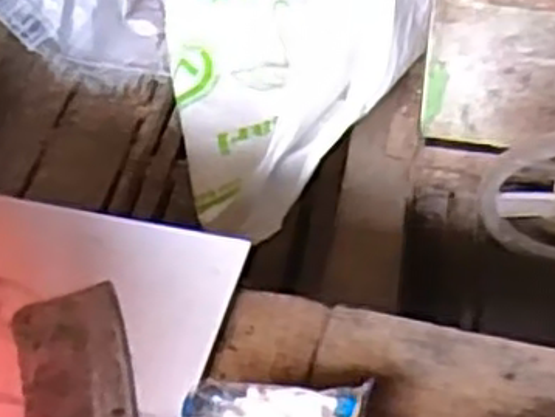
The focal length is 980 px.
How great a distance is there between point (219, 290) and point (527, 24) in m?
0.414

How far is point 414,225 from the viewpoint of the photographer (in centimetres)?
117.2

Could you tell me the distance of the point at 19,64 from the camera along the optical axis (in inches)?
59.63

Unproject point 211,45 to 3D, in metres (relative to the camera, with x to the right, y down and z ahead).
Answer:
(-0.089, -0.220, 1.331)

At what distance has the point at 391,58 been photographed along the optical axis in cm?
111.5

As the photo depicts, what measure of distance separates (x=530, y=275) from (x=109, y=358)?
59.7 centimetres

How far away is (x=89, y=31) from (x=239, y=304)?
85.2 cm

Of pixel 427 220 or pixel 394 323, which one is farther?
pixel 427 220

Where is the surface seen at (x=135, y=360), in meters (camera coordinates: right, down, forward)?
(-0.107, 0.114, 0.746)

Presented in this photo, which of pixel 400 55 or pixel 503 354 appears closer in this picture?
pixel 503 354

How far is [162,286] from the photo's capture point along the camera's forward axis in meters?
0.784

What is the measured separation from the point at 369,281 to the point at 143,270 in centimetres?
39.5

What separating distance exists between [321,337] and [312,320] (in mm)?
18

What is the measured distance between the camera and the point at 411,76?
115.4 cm

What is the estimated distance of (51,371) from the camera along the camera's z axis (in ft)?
2.415

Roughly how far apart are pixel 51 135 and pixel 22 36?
15.0 cm

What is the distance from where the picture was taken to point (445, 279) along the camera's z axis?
3.891ft

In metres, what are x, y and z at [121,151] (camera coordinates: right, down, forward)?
(-0.225, -0.083, 1.427)

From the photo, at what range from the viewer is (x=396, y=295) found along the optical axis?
115.9 cm

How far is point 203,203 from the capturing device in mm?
1222

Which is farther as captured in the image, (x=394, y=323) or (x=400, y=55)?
(x=400, y=55)
